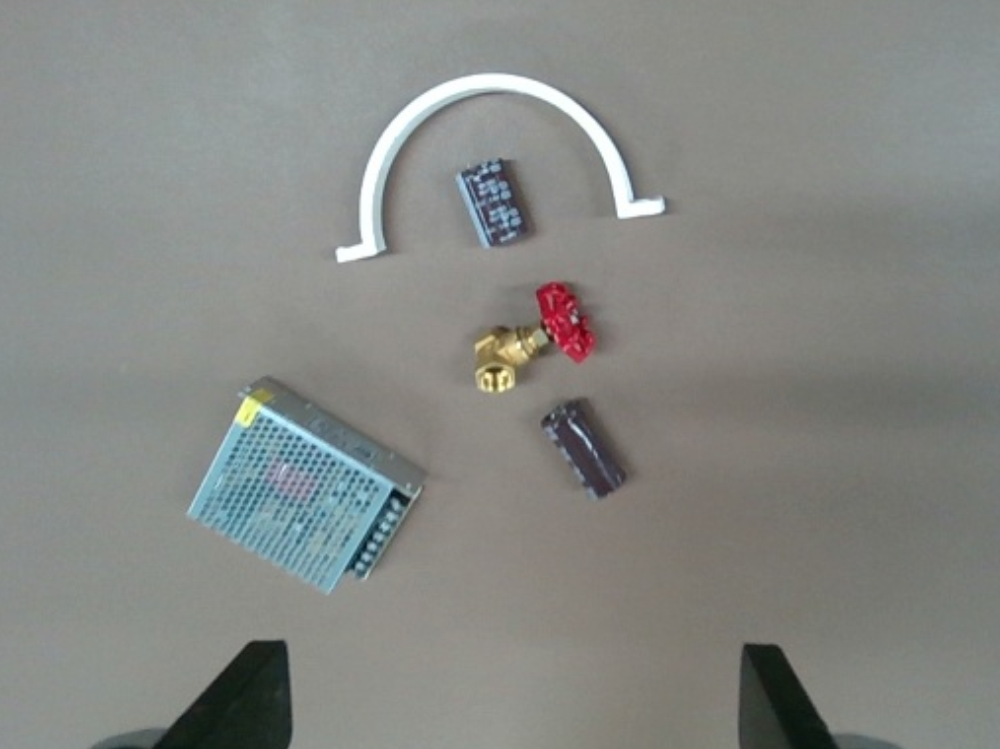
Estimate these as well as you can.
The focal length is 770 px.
Give me the width of the power supply, please.
1: 0.30 metres
2: 0.19 metres
3: 0.13 metres
3
Could you estimate how far the electrolytic capacitor is from the camera?
1: 0.69 metres
2: 0.49 metres
3: 0.35 metres
4: 0.98 metres
2
